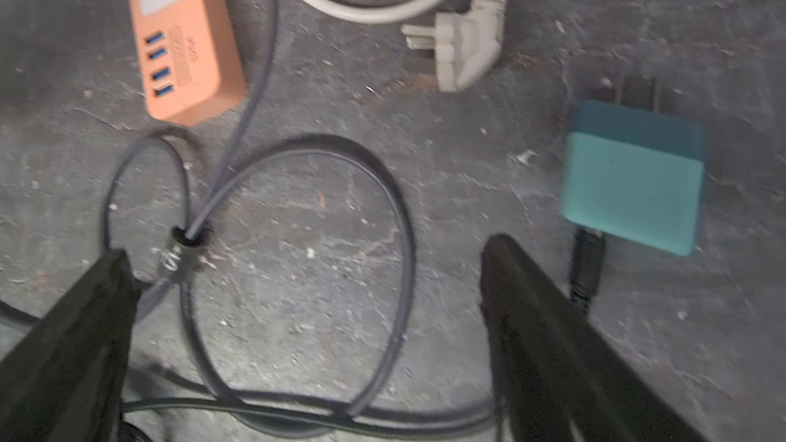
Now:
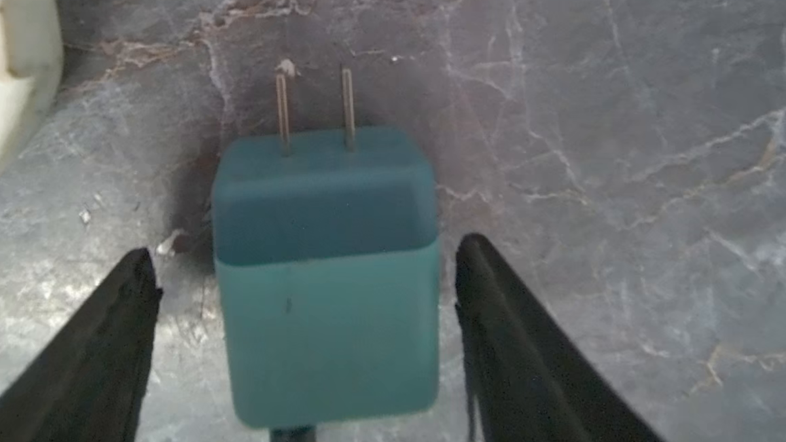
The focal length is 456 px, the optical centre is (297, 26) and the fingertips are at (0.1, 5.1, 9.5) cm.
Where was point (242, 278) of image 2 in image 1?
[587, 144]
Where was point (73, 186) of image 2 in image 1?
[480, 115]
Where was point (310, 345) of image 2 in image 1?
[619, 185]
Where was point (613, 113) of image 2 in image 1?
out of view
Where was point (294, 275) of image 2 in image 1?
[618, 148]
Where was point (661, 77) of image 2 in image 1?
out of view
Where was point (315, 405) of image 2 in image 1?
[616, 216]
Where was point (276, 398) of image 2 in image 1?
[596, 203]
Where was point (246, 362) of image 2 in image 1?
[583, 179]
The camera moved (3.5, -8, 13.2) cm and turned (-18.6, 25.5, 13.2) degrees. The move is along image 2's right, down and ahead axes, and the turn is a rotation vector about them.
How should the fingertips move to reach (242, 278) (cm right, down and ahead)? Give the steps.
Same point in image 1: (587, 144)
Lens distortion: small
With the camera's turn undone = (587, 144) rotated by (18.6, -25.5, -13.2) degrees = (351, -51)
Shift in y = -51 - 278 = -329 px
Pixels from centre = -51 - 26 = -77 px
Depth = (focal length · move down - pixels from centre · move ahead) / shift = (456 · (-8) - (-77) · 13.2) / (-329) = (-3648 - (-1016.4)) / (-329) = -2631.6 / (-329) = 8.0 cm
Right of the camera ≈ -1.0 cm
Down from the camera ≈ 4.1 cm
Offset = (right, down, depth) - fingertips = (-1.0, 4.1, 8.0) - (0.1, 5.1, 9.5) = (-1.1, -1.0, -1.5) cm
Would the fingertips close on that exact spot? maybe
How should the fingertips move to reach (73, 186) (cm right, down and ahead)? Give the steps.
Same point in image 1: (480, 115)
Lens distortion: small
With the camera's turn undone = (480, 115) rotated by (18.6, -25.5, -13.2) degrees = (265, -55)
Shift in y = -55 - 186 = -241 px
Pixels from centre = -55 - 26 = -81 px
Depth = (focal length · move down - pixels from centre · move ahead) / shift = (456 · (-8) - (-81) · 13.2) / (-241) = (-3648 - (-1069.2)) / (-241) = -2578.8 / (-241) = 10.7 cm
Right of the camera ≈ -5.3 cm
Down from the camera ≈ 3.5 cm
Offset = (right, down, depth) - fingertips = (-5.3, 3.5, 10.7) - (0.1, 5.1, 9.5) = (-5.4, -1.6, 1.2) cm
Would the fingertips close on that exact spot? no
